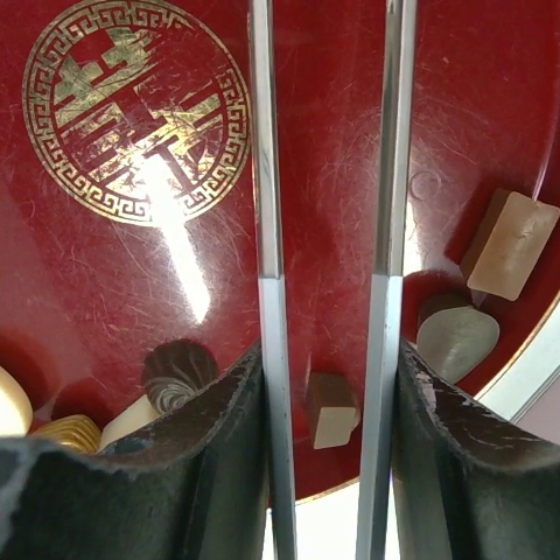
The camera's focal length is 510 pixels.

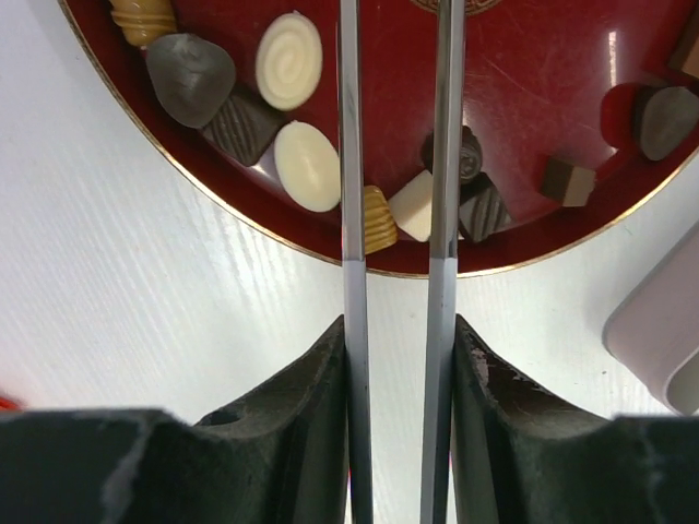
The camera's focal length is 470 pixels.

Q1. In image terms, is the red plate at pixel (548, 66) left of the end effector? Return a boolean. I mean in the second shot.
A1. False

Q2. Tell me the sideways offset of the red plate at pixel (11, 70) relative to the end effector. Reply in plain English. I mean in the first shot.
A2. 0.096 metres to the left to line up with the red plate at pixel (11, 70).

